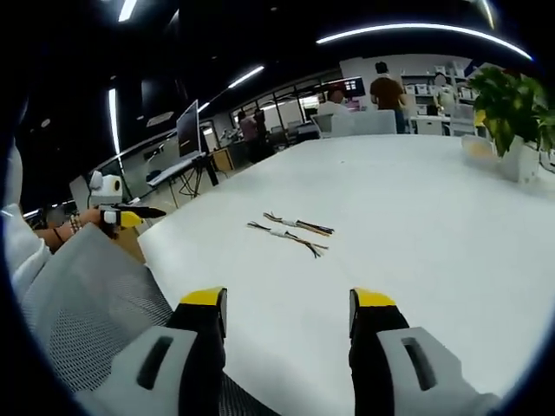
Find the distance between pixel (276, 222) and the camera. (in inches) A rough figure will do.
13
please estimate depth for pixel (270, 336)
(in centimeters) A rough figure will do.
15
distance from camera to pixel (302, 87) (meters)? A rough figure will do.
4.77
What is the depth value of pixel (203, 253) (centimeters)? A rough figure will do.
31
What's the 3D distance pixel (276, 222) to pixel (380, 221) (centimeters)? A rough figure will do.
18
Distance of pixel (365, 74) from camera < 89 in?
no
